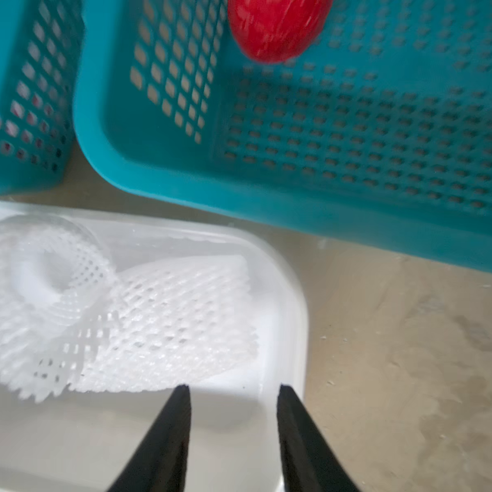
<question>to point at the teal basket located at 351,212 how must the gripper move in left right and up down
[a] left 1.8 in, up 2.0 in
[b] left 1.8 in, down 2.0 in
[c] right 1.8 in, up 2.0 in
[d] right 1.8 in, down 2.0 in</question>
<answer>c</answer>
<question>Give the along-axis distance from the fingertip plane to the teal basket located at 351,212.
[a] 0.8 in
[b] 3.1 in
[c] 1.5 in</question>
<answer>c</answer>
